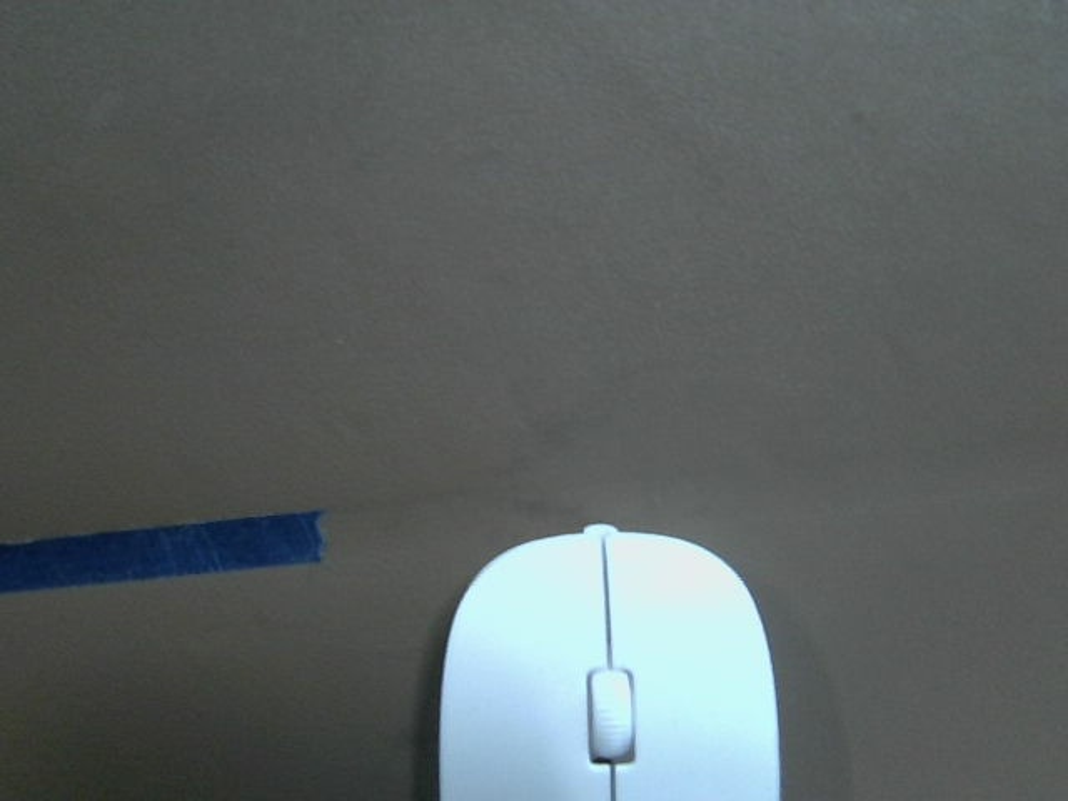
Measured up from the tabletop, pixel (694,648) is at 2.1 cm.
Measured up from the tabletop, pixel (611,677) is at 2.3 cm.
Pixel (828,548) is 0.0 cm above the tabletop.
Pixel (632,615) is 1.9 cm above the tabletop.
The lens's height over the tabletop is 13.6 cm.
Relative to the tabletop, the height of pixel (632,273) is 0.0 cm.
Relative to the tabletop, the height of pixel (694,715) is 2.5 cm.
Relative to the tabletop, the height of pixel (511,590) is 1.7 cm.
